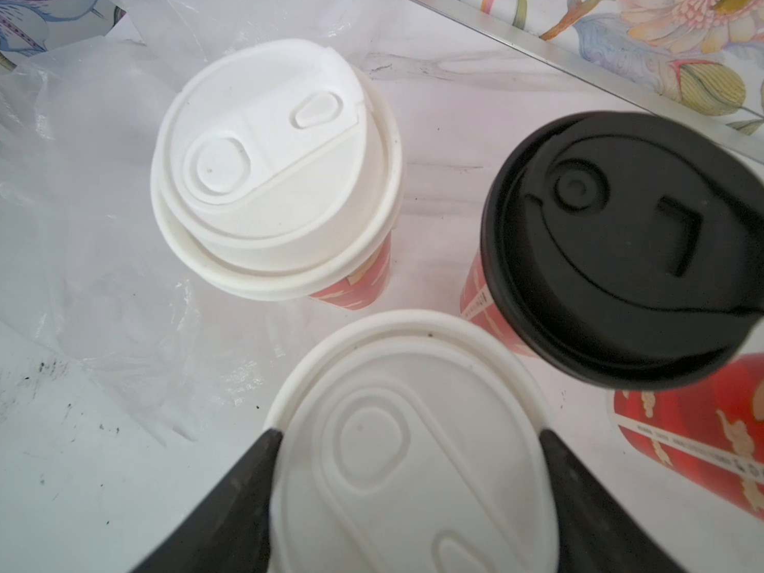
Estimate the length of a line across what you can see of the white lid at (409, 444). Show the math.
True size: about 6.5 cm
Endpoints: (280, 449), (538, 441)
Size in the image = sqrt((538 - 280)^2 + (449 - 441)^2) = 258 px
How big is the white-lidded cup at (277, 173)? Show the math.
True size: about 8.1 cm
Endpoints: (265, 300), (290, 40)
Size in the image = sqrt((290 - 265)^2 + (300 - 40)^2) = 261 px
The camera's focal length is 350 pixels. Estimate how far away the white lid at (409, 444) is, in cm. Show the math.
Depth = focal length * true size / size in the image = 350 * 6.5 / 258 = 8.8 cm
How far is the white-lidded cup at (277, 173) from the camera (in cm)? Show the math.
Depth = focal length * true size / size in the image = 350 * 8.1 / 261 = 10.9 cm
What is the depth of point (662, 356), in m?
0.094
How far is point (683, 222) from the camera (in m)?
0.103
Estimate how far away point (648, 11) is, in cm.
30.0
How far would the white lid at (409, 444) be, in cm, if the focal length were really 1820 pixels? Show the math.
Depth = focal length * true size / size in the image = 1820 * 6.5 / 258 = 45.9 cm
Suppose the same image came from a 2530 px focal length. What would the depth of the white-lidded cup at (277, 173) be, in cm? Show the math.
Depth = focal length * true size / size in the image = 2530 * 8.1 / 261 = 78.5 cm
